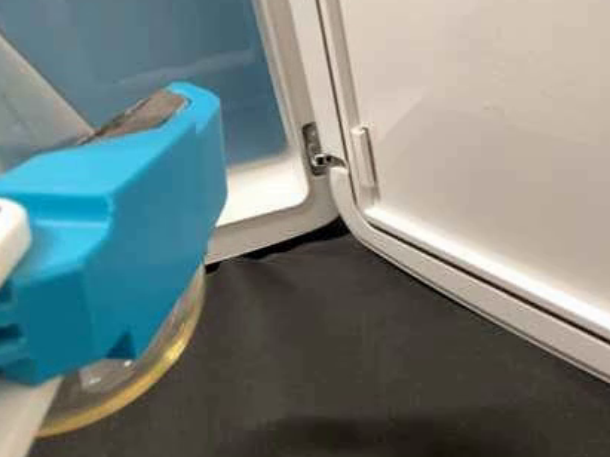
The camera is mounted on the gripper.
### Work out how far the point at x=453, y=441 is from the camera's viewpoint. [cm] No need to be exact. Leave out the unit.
27

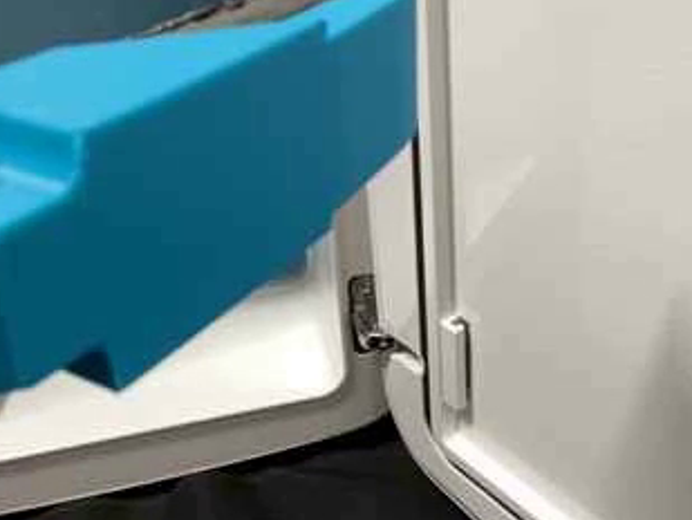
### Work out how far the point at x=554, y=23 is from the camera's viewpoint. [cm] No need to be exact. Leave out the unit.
24

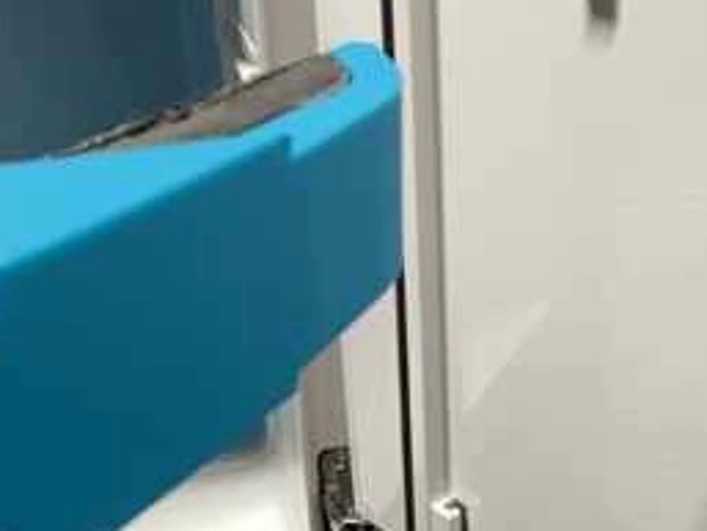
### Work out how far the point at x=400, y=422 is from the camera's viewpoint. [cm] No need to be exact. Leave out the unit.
32

